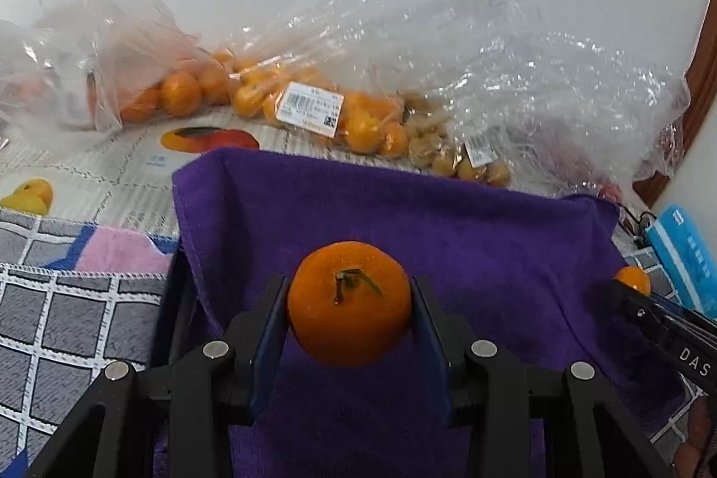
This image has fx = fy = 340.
| the purple towel at 346,449 range from camera | 12.0 cm |
| the bigger orange at 349,291 distance from the purple towel at 346,449 | 8.5 cm |
| the bigger orange at 349,291_width | 3.8 cm |
